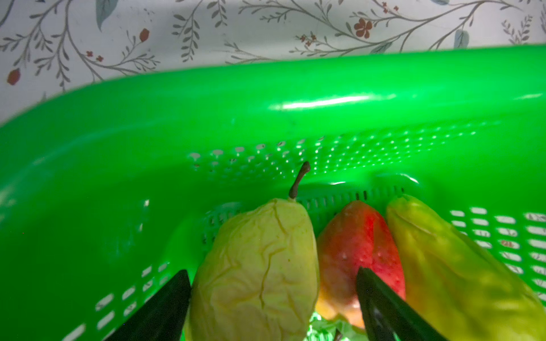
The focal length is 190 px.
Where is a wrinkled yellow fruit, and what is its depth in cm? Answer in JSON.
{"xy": [254, 291], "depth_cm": 7.4}
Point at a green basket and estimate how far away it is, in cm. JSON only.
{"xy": [160, 124], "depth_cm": 5.2}
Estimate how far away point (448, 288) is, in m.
0.098
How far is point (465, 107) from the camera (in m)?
0.065
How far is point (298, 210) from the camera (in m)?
0.090
